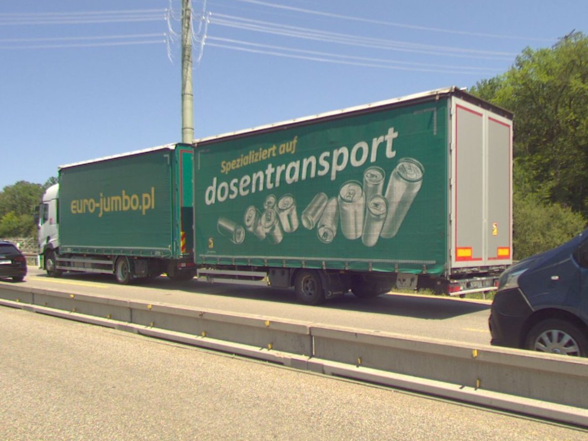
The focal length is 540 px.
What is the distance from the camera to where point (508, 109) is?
8553 millimetres

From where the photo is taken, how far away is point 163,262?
55.2 feet

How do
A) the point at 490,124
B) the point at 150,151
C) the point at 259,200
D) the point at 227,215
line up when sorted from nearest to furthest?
the point at 490,124 < the point at 259,200 < the point at 227,215 < the point at 150,151

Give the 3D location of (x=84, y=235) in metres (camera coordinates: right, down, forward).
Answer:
(-7.09, 0.52, 19.14)

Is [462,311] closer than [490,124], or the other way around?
[490,124]

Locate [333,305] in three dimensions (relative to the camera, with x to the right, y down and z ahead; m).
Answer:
(0.91, 1.86, 12.21)

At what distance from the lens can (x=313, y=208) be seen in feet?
37.7

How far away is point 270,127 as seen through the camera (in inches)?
493

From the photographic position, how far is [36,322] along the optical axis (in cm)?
1043

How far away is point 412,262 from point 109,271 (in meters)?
12.0

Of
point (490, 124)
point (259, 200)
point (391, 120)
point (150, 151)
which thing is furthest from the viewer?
point (150, 151)

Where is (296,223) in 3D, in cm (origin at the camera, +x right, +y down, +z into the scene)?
(8, 6, 1187)

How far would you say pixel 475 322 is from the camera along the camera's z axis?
9.14m

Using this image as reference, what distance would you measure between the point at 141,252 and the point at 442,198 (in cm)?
1024

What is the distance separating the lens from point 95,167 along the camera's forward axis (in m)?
18.6

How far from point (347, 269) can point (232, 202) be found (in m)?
3.98

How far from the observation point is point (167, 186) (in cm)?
1568

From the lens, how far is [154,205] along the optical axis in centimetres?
1604

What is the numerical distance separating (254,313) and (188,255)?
4507 millimetres

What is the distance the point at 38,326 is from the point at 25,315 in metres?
1.73

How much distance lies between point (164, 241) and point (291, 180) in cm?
533

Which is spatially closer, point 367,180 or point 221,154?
point 367,180

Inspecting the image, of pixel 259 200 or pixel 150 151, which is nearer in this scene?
pixel 259 200
